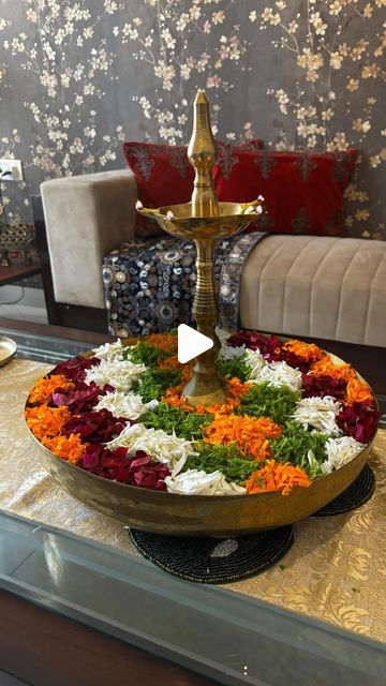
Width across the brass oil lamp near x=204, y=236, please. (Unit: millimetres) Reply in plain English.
From the image, the width of the brass oil lamp near x=204, y=236 is estimated at 131 millimetres.
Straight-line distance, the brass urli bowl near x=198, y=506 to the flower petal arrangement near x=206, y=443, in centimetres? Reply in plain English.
Measured point to point, the brass urli bowl near x=198, y=506 and the flower petal arrangement near x=206, y=443 are 11.3 centimetres apart.
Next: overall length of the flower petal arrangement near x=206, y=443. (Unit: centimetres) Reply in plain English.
The estimate for the length of the flower petal arrangement near x=206, y=443 is 40.7 centimetres.
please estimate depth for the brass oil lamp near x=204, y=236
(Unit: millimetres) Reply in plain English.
Looking through the camera, the brass oil lamp near x=204, y=236 is about 956 millimetres away.
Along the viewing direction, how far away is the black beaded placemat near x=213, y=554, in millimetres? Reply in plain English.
In camera coordinates, the black beaded placemat near x=213, y=554 has a depth of 872 millimetres.
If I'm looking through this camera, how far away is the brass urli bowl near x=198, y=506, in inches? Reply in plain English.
The brass urli bowl near x=198, y=506 has a depth from the camera of 32.7 inches.
